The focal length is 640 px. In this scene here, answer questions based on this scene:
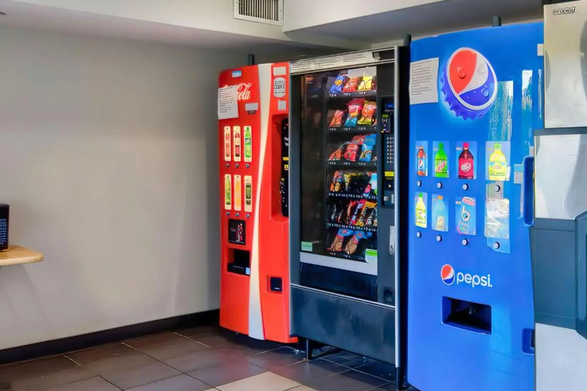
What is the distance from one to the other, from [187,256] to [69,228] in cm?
96

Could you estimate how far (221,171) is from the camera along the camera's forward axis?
4.95 metres

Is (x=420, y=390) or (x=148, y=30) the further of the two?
(x=148, y=30)

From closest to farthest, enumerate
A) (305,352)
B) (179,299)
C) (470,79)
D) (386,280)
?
(470,79)
(386,280)
(305,352)
(179,299)

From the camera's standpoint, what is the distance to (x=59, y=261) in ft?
15.1

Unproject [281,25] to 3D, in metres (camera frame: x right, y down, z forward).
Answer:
(-0.08, -1.25, 4.82)

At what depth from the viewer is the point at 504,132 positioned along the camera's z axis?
9.79 feet

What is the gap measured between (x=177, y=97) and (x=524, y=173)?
3071 millimetres

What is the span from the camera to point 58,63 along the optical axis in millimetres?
4583

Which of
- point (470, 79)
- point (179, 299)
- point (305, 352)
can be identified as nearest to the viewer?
point (470, 79)

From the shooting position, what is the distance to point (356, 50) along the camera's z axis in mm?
5400

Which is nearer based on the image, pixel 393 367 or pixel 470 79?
pixel 470 79

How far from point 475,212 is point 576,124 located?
2.55 feet

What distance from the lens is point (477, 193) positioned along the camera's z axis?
10.2 feet

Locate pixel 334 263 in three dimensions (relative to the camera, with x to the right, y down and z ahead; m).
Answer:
(0.27, 0.43, 4.03)

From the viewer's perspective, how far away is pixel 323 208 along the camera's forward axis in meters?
4.21

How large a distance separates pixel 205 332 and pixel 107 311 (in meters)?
0.76

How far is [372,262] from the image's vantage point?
148 inches

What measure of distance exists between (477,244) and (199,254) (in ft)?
9.10

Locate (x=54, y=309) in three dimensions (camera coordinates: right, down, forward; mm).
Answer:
(-1655, 800, 4596)

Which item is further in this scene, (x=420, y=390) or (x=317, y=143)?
(x=317, y=143)

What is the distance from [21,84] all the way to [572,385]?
12.5 feet

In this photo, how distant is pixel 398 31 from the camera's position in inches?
193
